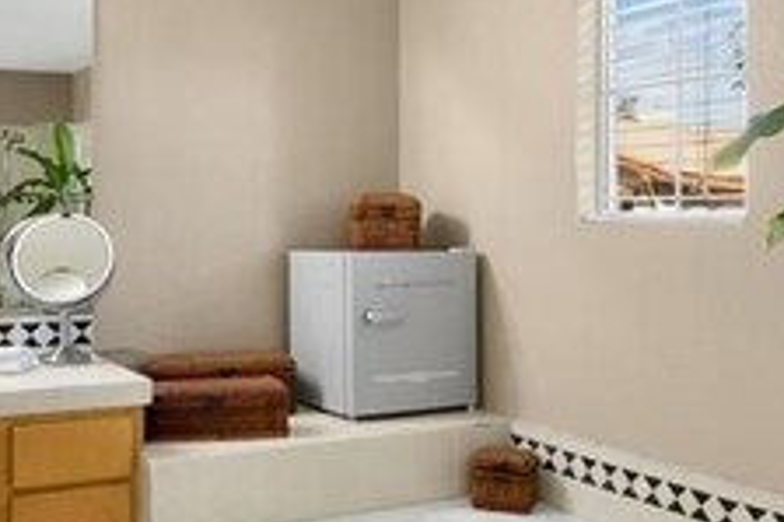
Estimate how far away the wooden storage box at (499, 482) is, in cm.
299.4
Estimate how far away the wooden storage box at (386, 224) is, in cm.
341.8
